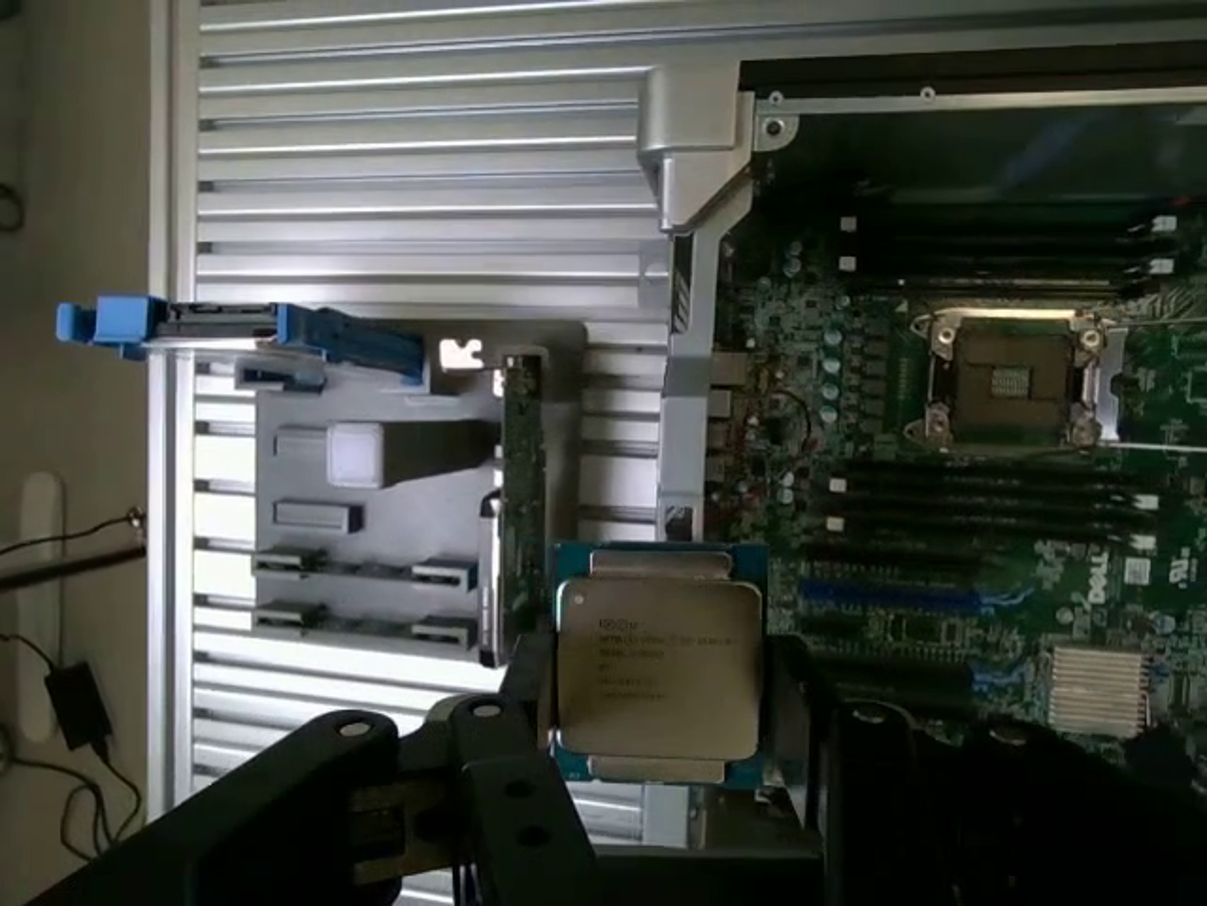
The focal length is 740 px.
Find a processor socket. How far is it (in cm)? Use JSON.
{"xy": [1015, 382], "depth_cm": 38.2}
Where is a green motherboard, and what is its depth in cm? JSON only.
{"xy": [962, 438], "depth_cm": 38.9}
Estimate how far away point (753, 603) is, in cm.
13.9
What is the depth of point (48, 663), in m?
1.538
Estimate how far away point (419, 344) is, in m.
0.423
